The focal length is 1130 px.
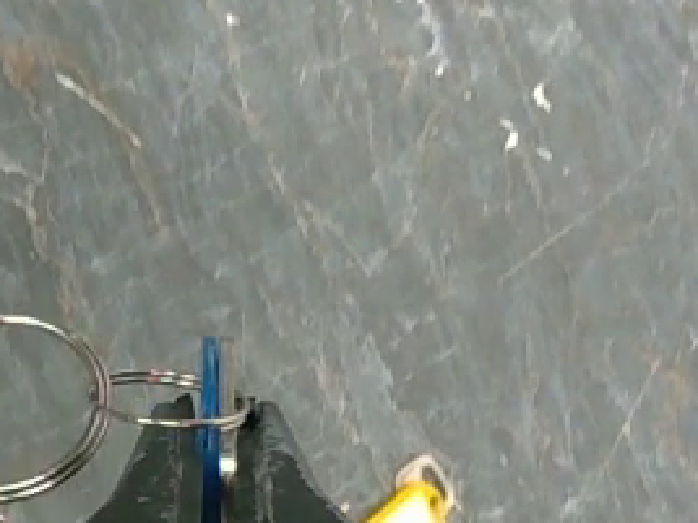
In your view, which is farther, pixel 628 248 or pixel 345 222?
pixel 628 248

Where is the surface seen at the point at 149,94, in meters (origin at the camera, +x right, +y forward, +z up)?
(-0.064, 0.354, 0.053)

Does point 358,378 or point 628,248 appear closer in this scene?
point 358,378

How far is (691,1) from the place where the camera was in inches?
20.44

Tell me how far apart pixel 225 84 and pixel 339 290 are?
8.0 cm

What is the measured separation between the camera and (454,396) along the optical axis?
1.365 feet

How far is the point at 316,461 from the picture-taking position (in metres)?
0.38

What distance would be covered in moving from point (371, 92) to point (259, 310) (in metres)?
0.09

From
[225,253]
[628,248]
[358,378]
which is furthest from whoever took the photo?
[628,248]

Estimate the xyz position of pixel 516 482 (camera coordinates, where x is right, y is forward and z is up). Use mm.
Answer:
(62, 431, -84)

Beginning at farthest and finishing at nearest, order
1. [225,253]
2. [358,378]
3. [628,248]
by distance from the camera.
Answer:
[628,248], [358,378], [225,253]

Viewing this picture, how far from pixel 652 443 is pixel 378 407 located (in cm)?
14.3

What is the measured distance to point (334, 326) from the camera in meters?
0.39

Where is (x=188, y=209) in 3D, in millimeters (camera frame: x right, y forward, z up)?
(-52, 358, 16)

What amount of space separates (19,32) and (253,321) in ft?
0.38

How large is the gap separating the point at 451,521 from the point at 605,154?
0.17 meters

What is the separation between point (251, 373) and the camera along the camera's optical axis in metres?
0.37

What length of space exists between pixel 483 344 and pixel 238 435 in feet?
1.00

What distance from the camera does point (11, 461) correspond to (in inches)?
12.42

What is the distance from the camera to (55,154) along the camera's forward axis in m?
0.33

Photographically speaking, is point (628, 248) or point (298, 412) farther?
point (628, 248)

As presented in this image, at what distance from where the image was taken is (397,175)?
16.16 inches

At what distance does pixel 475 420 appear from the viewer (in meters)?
0.42
